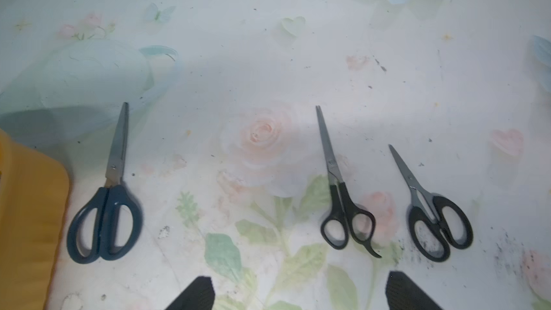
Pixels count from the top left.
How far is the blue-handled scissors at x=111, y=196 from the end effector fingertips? 237 mm.
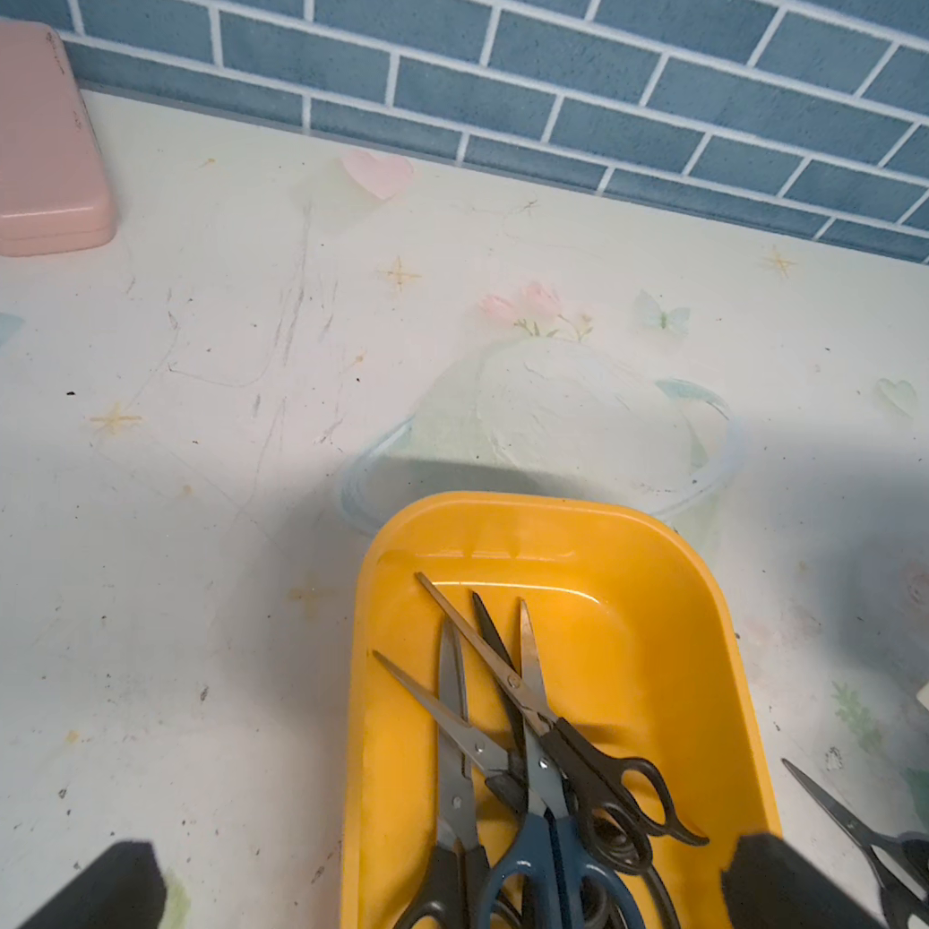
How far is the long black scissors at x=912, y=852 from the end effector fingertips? 337 mm.
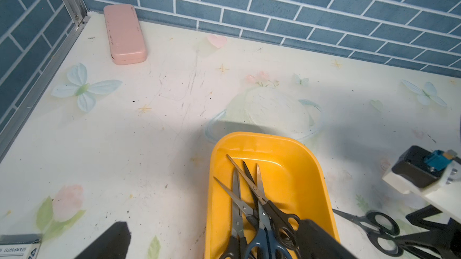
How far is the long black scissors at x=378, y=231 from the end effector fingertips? 358 mm.
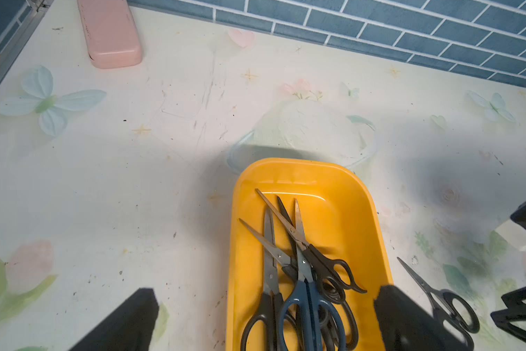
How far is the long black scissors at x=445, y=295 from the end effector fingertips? 342 mm.
